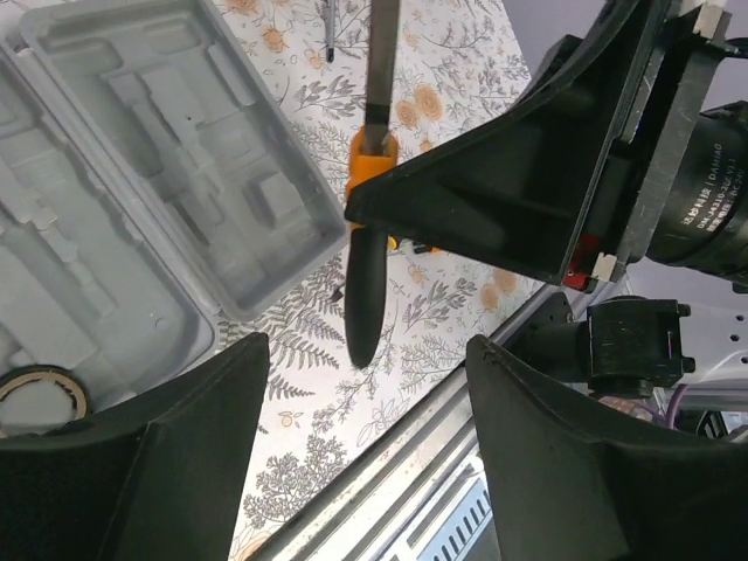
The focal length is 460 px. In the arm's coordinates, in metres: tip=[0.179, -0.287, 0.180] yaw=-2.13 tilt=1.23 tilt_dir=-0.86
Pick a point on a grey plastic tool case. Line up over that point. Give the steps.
Grey plastic tool case: at (167, 207)
Where the gripper would land: (195, 367)
Gap right in the picture ~ -0.027 m
Gap up in the picture ~ 0.093 m
Picture right, in the arm's axes = (cos(yaw), sin(yaw)) = (cos(-2.13), sin(-2.13)) = (-0.531, -0.848)
Picture up, in the arm's axes = (-sin(yaw), cos(yaw)) = (0.848, -0.531)
Move = gap right * picture right + gap up * picture up = -0.027 * (-0.531, -0.848) + 0.093 * (0.848, -0.531) = (0.093, -0.026) m
New position = tip + move = (0.179, -0.287) + (0.093, -0.026) = (0.272, -0.313) m
Distance to move = sqrt(0.093**2 + (-0.026)**2) = 0.097 m
Already lined up (within 0.02 m)? 0.097 >= 0.02, so no
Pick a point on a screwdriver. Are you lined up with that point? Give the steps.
Screwdriver: at (372, 145)
Where the gripper would land: (195, 367)
Gap right in the picture ~ 0.003 m
Gap up in the picture ~ 0.074 m
Picture right, in the arm's axes = (cos(yaw), sin(yaw)) = (cos(-2.13), sin(-2.13)) = (-0.531, -0.848)
Picture up, in the arm's axes = (-sin(yaw), cos(yaw)) = (0.848, -0.531)
Move = gap right * picture right + gap up * picture up = 0.003 * (-0.531, -0.848) + 0.074 * (0.848, -0.531) = (0.061, -0.042) m
New position = tip + move = (0.179, -0.287) + (0.061, -0.042) = (0.240, -0.329) m
Distance to move = sqrt(0.061**2 + (-0.042)**2) = 0.074 m
Lined up (within 0.02 m)? 0.074 >= 0.02, so no
